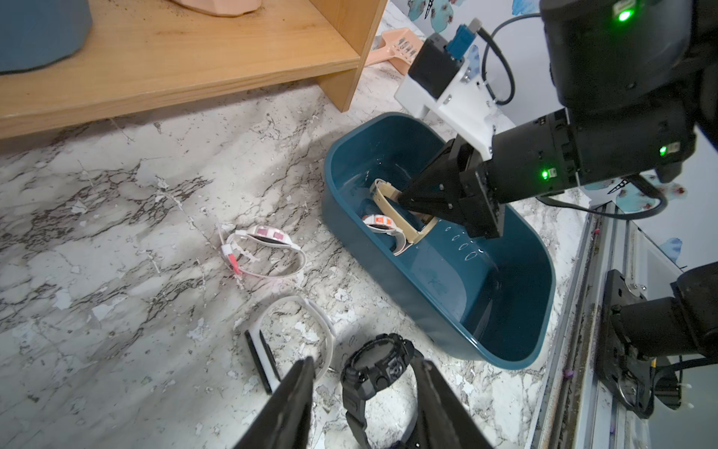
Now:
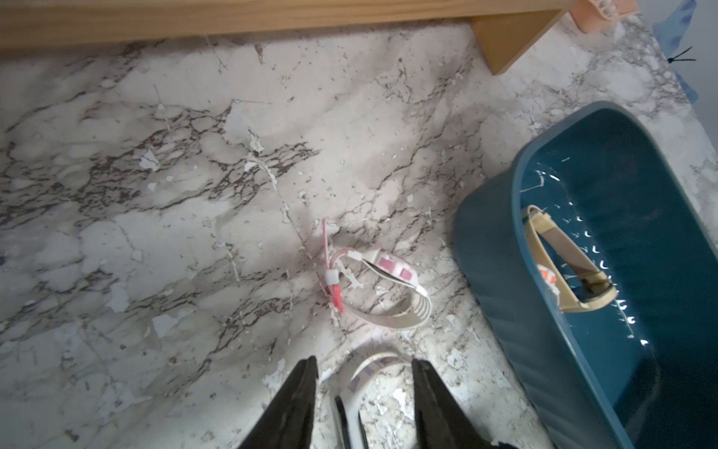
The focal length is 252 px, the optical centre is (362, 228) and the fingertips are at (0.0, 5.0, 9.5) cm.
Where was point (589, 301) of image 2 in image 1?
[420, 230]
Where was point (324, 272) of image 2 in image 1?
[226, 255]
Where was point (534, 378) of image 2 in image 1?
[400, 298]
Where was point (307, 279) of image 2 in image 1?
[215, 263]
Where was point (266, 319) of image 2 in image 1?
[184, 294]
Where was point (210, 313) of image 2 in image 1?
[139, 297]
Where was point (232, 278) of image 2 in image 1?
[153, 271]
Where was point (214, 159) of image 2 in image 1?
[130, 198]
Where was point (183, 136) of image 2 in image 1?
[104, 187]
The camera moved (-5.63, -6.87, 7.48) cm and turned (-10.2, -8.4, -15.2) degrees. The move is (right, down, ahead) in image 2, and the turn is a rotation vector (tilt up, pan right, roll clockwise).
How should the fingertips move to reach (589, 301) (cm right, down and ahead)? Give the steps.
In image 1: (420, 230)
Lens distortion: small
With the camera's turn undone = (420, 230) rotated by (10.2, 8.4, 15.2) degrees = (464, 205)
Parallax in x = 464 - 589 = -125 px
Pixels from centre = 464 - 362 = 102 px
Depth = (focal length · move right - pixels from centre · move ahead) / parallax = (252 · (-5.63) - 102 · 7.48) / (-125) = (-1418.76 - 762.96) / (-125) = -2181.72 / (-125) = 17.5 cm
Right of the camera ≈ 15.8 cm
Down from the camera ≈ 4.7 cm
Offset = (right, down, depth) - fingertips = (15.8, 4.7, 17.5) - (0.0, 5.0, 9.5) = (15.8, -0.3, 8.0) cm
Between the fingers? no
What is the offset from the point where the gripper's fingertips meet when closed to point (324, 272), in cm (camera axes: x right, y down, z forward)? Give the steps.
In image 1: (226, 255)
Lens distortion: small
With the camera's turn undone = (226, 255) rotated by (10.2, 8.4, 15.2) degrees = (273, 180)
Parallax in y = 180 - 272 = -92 px
Pixels from centre = 180 - 228 = -48 px
Depth = (focal length · move down - pixels from centre · move ahead) / parallax = (252 · (-6.87) - (-48) · 7.48) / (-92) = (-1731.24 - (-359.04)) / (-92) = -1372.2 / (-92) = 14.9 cm
Right of the camera = (x - centre x) · depth / focal length = (324 - 362) · 14.9 / 252 = -2.2 cm
Down from the camera = (y - centre y) · depth / focal length = (272 - 228) · 14.9 / 252 = 2.6 cm
Offset = (right, down, depth) - fingertips = (-2.2, 2.6, 14.9) - (0.0, 5.0, 9.5) = (-2.2, -2.4, 5.4) cm
Between the fingers? no
